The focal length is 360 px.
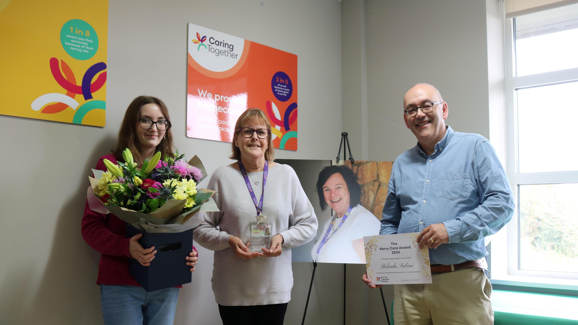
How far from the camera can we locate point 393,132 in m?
3.31

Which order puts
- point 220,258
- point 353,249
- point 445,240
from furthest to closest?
point 353,249 > point 220,258 > point 445,240

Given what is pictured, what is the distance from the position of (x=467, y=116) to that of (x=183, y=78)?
220cm

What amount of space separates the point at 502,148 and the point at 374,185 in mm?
1197

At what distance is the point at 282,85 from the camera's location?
3098mm

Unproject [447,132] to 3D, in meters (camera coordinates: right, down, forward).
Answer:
(0.73, -0.14, 1.69)

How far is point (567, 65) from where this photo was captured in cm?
282

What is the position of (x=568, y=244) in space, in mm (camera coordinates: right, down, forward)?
(2096, 613, 2740)

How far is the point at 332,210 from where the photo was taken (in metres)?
2.56

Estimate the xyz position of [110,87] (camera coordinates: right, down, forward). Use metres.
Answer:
(-1.03, -0.43, 2.11)

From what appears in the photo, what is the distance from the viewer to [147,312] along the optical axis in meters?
1.74

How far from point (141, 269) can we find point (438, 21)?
2.99 meters

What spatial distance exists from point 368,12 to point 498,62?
1.29 meters

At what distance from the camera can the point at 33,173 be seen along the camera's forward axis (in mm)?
1851

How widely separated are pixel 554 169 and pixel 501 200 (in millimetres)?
1854

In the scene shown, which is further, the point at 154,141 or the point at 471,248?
the point at 154,141

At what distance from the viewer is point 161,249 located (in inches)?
60.2

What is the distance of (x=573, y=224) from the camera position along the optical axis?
2.73 meters

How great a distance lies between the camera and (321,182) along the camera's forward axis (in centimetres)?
259

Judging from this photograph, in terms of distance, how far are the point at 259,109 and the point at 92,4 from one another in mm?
1107

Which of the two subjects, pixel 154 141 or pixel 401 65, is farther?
pixel 401 65

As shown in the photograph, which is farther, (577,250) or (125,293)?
(577,250)

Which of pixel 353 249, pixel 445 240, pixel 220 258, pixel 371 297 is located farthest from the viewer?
pixel 371 297
